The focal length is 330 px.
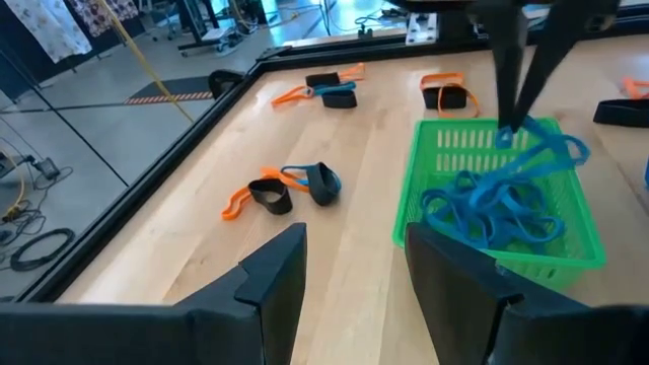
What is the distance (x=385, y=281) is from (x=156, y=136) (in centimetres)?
278.5

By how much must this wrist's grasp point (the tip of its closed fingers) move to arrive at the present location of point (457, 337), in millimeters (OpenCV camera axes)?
(20, 15, -36)

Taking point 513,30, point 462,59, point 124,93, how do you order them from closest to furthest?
point 513,30, point 462,59, point 124,93

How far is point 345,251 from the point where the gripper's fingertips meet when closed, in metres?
0.174

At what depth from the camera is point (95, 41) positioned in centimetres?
473.3

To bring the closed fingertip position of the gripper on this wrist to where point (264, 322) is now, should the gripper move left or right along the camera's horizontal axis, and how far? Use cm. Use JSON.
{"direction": "left", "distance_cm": 2.2}

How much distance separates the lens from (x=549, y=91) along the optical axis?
402mm

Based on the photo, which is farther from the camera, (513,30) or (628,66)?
(628,66)

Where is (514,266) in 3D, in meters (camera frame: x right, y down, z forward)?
(0.106, 0.045, 0.184)

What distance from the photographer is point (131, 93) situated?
138.64 inches

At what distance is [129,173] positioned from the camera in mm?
2236

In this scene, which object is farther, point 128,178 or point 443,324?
point 128,178

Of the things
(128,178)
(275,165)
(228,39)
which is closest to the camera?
(275,165)

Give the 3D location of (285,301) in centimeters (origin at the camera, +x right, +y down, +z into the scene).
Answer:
(-1.0, 2.7, 7.5)

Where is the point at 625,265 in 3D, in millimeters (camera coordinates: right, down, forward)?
(203, 54, 222)

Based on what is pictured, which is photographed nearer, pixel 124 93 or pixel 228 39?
pixel 124 93

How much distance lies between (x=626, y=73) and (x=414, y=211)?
36.9 centimetres

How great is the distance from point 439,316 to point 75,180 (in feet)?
9.471

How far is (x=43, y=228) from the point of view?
1944 millimetres

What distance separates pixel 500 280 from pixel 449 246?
19 mm

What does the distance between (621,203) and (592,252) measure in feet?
0.416

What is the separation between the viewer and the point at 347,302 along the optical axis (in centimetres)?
24.3

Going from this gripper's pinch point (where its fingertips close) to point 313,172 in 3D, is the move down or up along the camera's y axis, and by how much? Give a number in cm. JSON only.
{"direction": "up", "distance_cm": 3.2}

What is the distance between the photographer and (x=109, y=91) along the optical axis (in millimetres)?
3755

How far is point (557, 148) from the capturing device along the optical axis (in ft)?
0.744

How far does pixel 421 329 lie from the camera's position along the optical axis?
0.218 m
